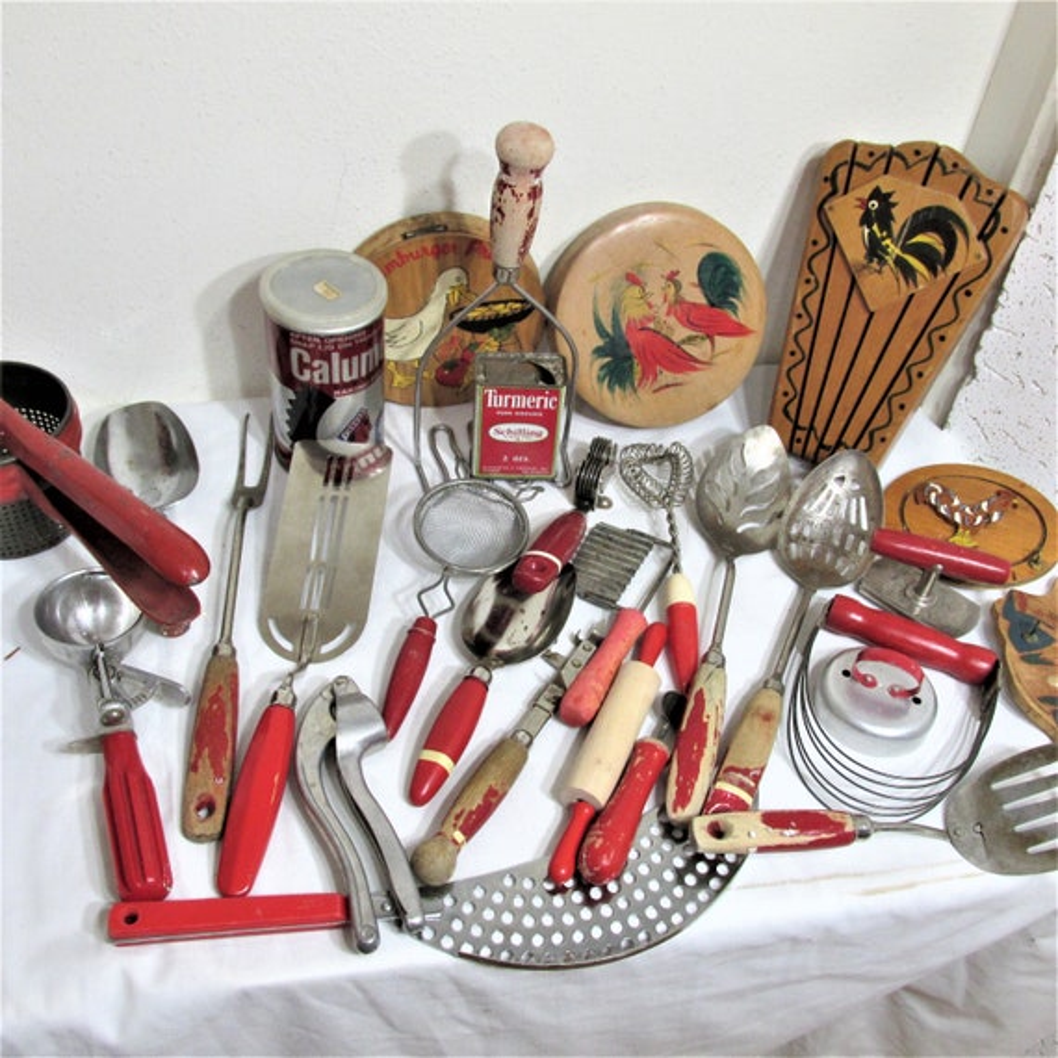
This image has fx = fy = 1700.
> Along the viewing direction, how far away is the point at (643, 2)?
~985 mm
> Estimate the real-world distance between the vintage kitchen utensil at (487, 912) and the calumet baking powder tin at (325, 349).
~332 mm
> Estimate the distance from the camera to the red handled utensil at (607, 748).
~918 mm
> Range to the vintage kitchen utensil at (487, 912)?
~877 mm
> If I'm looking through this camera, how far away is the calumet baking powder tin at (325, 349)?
~977 mm
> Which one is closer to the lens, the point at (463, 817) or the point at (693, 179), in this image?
the point at (463, 817)
